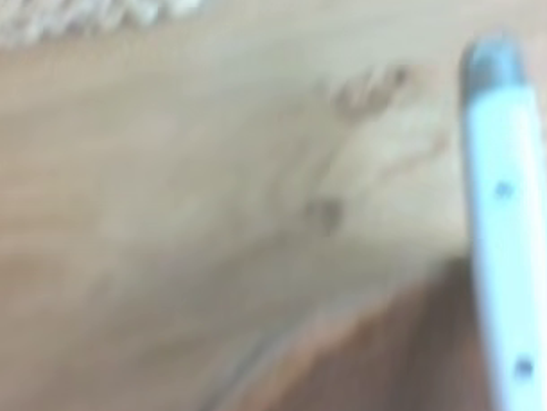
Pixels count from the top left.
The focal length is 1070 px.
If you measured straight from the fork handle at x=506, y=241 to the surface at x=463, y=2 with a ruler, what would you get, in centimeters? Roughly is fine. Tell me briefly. Somewhere around 16 cm.
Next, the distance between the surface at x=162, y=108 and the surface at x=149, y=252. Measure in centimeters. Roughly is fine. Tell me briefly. Roughly 5 cm.
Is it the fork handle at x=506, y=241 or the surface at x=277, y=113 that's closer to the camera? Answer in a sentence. The fork handle at x=506, y=241 is in front.
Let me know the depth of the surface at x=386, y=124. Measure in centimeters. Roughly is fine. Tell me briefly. About 31 cm.
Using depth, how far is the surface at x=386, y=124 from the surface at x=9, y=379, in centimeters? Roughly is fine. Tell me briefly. Straight line: 13 cm.
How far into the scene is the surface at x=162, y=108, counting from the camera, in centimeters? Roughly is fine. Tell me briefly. Estimated at 32 cm.
